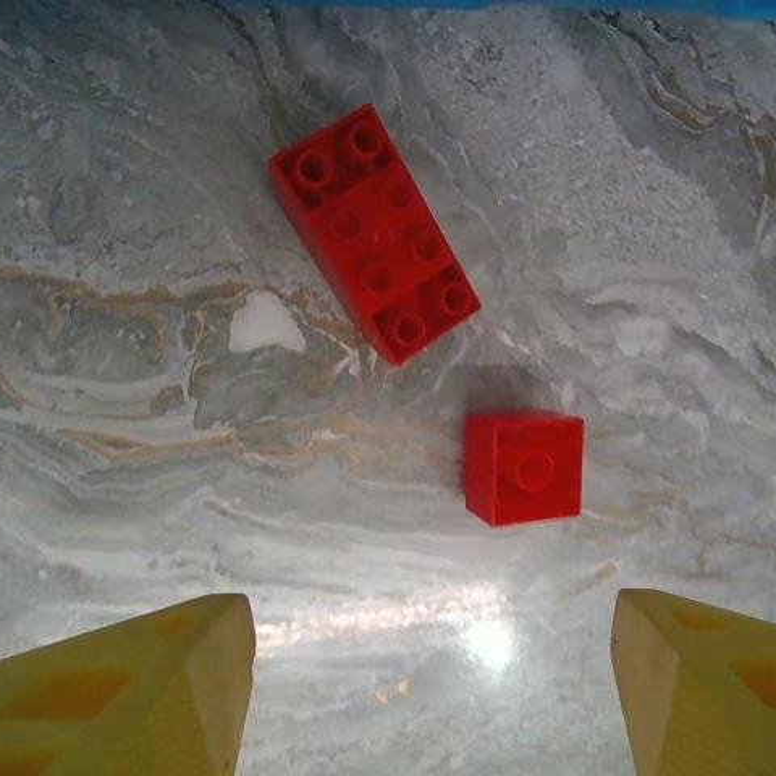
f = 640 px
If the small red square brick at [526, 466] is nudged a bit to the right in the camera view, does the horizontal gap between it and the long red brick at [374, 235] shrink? no
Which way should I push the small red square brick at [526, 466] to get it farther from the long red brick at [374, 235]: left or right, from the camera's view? right
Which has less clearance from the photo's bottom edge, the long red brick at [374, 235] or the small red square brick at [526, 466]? the small red square brick
